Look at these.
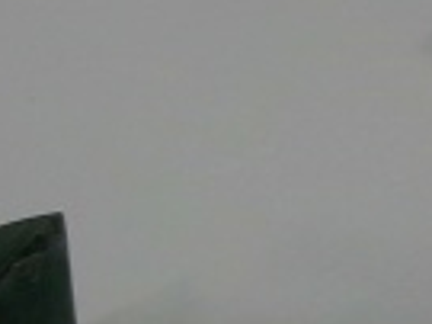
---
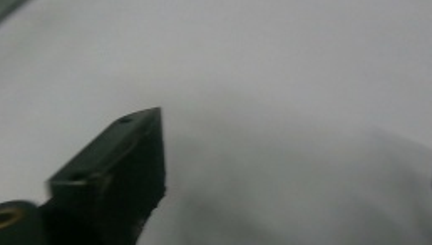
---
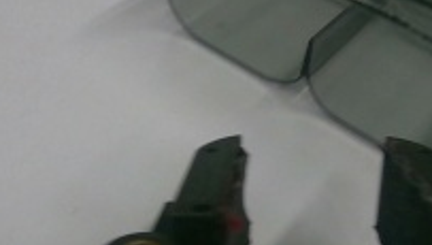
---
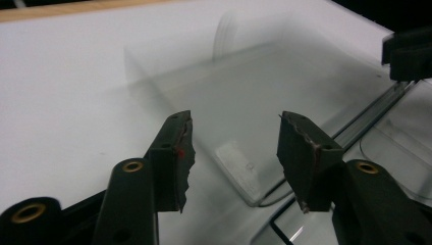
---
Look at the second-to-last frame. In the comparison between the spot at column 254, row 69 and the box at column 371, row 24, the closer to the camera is the box at column 371, row 24.
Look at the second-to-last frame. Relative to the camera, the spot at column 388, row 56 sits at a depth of 12.6 centimeters.
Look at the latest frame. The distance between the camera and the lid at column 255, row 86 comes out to 20.8 centimeters.
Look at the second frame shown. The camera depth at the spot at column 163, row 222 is 11.6 centimeters.
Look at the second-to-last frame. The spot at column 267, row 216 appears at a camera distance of 13.0 centimeters.
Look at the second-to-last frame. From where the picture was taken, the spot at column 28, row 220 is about 13.0 centimeters away.
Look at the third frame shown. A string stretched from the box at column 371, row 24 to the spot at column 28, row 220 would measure 10.7 centimeters.
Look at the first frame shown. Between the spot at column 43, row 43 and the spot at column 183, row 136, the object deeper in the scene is the spot at column 43, row 43.
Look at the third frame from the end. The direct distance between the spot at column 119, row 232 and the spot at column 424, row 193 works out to 9.8 centimeters.
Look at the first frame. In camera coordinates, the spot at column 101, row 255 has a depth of 16.3 centimeters.
